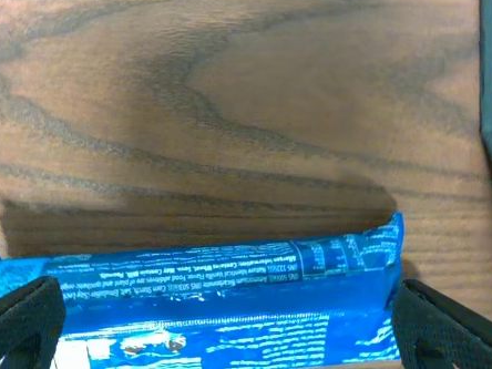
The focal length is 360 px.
The gripper needs to line up with the blue foil packet @ (x=190, y=286); what side-to-side move does that take?
1.1 cm to the left
In the direction the fingers point, how far is the blue foil packet @ (x=190, y=286) ahead of the jaws?
1.9 cm
